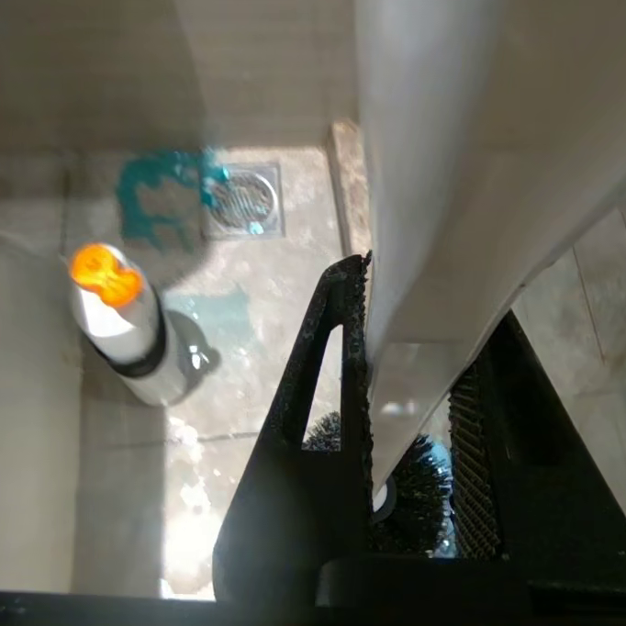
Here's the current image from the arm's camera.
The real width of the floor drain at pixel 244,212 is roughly 85 mm.
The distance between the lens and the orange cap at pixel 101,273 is 404 mm.
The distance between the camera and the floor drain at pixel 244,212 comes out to 733 mm.
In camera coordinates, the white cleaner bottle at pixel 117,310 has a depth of 421 mm.
